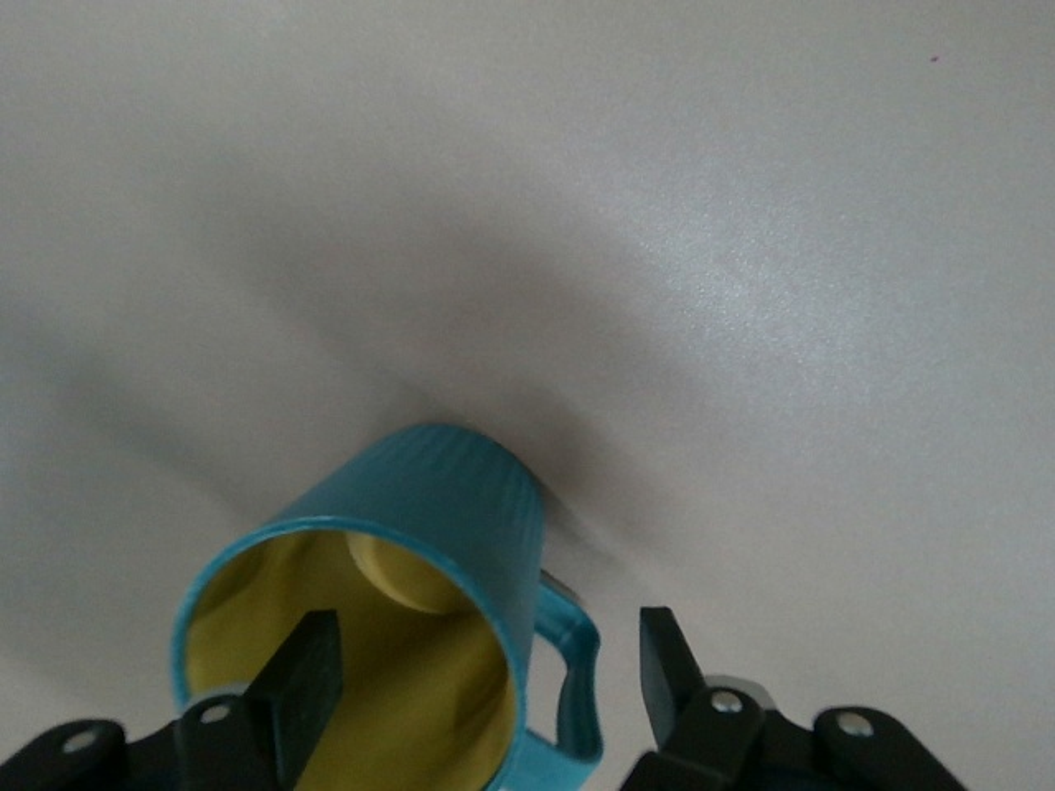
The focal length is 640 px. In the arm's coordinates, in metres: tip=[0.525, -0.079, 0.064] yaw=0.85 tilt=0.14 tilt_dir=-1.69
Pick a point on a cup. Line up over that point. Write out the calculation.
Cup: pixel (445, 495)
Spot straight below the gripper: (520, 530)
Offset right in the image ≈ -0.013 m
Offset up in the image ≈ 0.031 m
Image right, in the arm's axes = (cos(yaw), sin(yaw)) = (cos(0.85), sin(0.85)) = (0.660, 0.751)
Image up, in the arm's axes = (-sin(yaw), cos(yaw)) = (-0.751, 0.660)
Move = offset right · image right + offset up · image up = -0.013 · (0.660, 0.751) + 0.031 · (-0.751, 0.660) = (-0.032, 0.011) m
New position = tip + move = (0.525, -0.079) + (-0.032, 0.011) = (0.493, -0.068) m
Length of the move = √((-0.032)² + 0.011²) = 0.034 m
Lined up before the move (within 0.02 m)? 0.034 ≥ 0.02, so no
